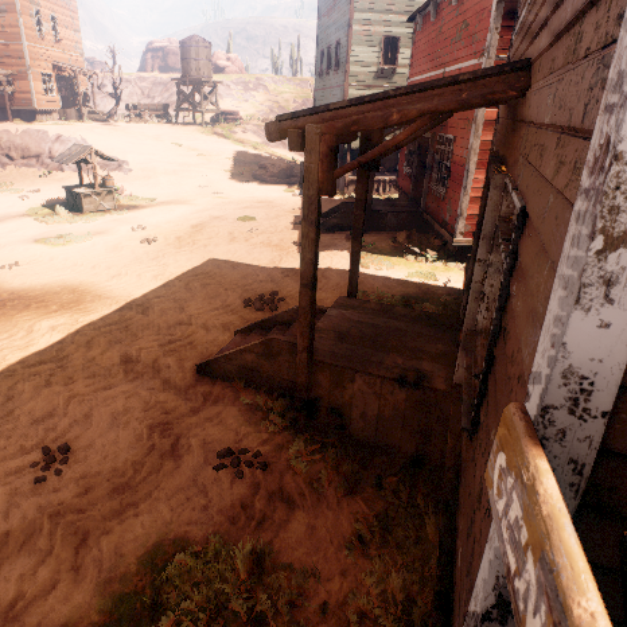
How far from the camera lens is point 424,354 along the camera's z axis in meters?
5.51

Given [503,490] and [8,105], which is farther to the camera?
[8,105]

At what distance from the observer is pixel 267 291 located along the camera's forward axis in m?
9.47

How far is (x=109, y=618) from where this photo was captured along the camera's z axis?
11.8 ft

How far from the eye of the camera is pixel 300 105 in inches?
1785

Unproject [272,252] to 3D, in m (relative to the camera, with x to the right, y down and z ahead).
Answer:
(-1.19, -1.77, 12.05)

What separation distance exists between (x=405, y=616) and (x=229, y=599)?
4.68 ft

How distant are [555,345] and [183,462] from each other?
4.68m

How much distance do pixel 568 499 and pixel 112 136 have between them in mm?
29979

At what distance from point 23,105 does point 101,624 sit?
34850 mm

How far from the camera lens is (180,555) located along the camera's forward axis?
405 cm

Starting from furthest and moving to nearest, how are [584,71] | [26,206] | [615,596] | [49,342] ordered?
1. [26,206]
2. [49,342]
3. [615,596]
4. [584,71]

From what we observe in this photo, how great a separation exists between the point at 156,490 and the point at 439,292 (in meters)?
6.67

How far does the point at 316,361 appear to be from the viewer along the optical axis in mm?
5292

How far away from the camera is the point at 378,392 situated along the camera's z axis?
16.8 feet

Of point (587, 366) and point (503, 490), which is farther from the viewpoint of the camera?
point (587, 366)

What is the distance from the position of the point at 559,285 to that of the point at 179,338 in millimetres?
6991

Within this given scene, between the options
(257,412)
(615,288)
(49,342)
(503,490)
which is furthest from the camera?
(49,342)

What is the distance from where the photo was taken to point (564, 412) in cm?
130

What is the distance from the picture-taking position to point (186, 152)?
26.5 m

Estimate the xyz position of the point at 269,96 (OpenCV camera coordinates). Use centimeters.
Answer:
(-499, -2448, 4601)

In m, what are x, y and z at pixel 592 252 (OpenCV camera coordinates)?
(0.70, -0.16, 1.10)

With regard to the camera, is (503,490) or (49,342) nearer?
(503,490)
